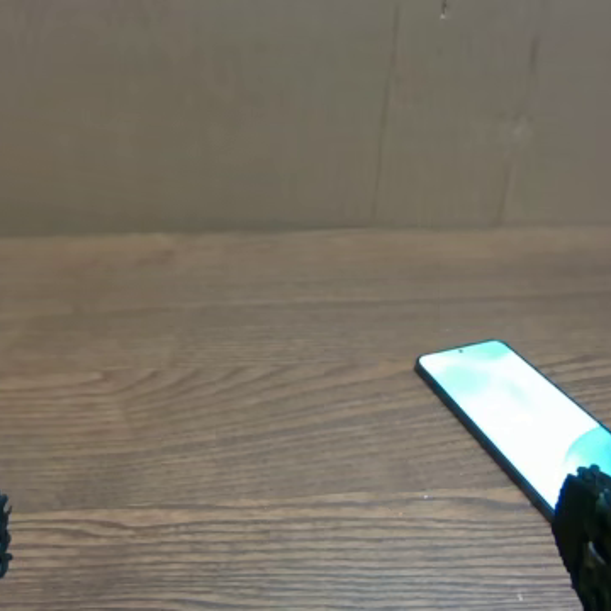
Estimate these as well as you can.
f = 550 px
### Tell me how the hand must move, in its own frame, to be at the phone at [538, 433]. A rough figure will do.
Shift 16cm to the right, 14cm down and 20cm forward.

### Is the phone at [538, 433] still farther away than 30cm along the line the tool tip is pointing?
No.

